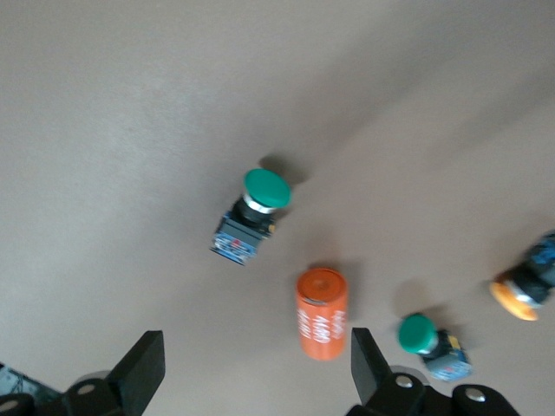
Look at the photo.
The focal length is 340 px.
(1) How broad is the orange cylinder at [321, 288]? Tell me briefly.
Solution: The width of the orange cylinder at [321, 288] is 4.3 centimeters.
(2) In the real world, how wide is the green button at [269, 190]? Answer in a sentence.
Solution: The span of the green button at [269, 190] from edge to edge is 3.7 centimeters.
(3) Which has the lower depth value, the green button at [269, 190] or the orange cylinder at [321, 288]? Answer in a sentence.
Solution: Out of the green button at [269, 190] and the orange cylinder at [321, 288], closest to the camera is the green button.
